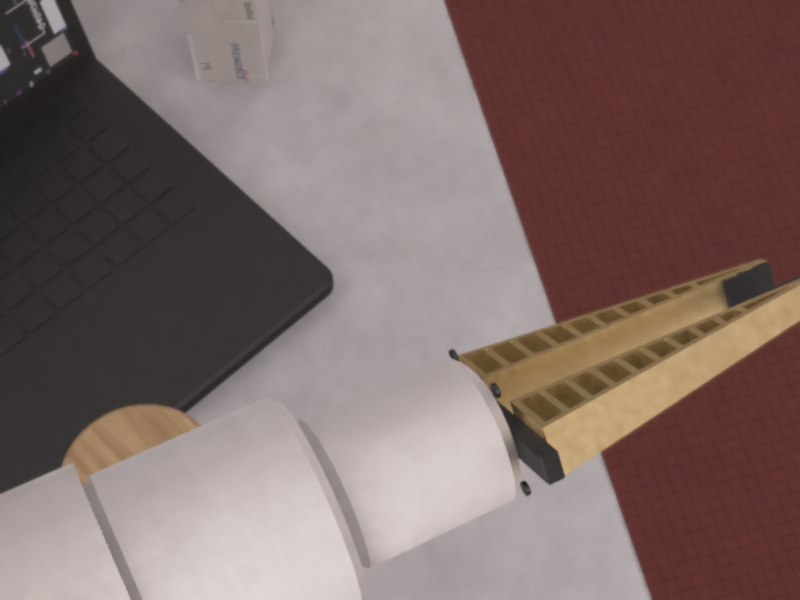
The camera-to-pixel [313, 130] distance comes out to 87 cm.
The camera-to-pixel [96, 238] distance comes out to 82 cm.
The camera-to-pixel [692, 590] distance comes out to 141 cm.
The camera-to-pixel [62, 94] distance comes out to 87 cm.
